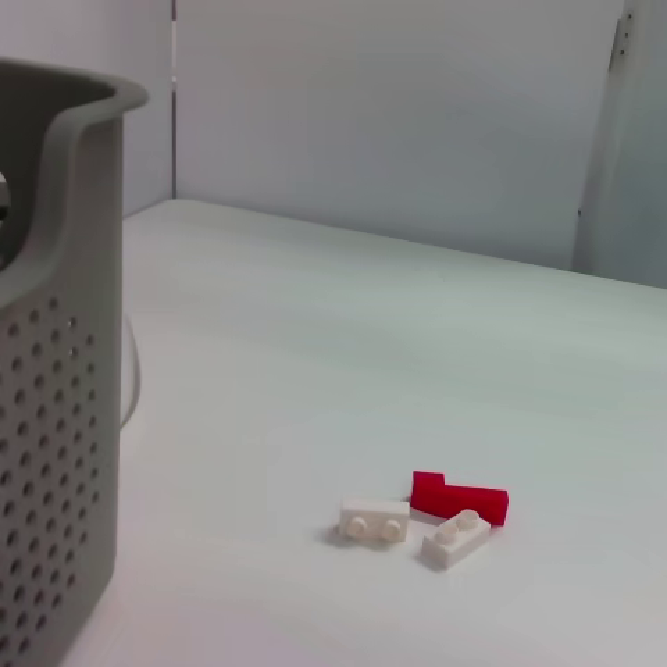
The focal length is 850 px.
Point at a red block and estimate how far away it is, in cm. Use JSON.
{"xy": [434, 496], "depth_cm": 41.1}
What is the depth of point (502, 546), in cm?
39.9
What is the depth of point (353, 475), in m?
0.437
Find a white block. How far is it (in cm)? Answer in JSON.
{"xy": [366, 520], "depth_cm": 38.8}
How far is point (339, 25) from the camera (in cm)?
75.9
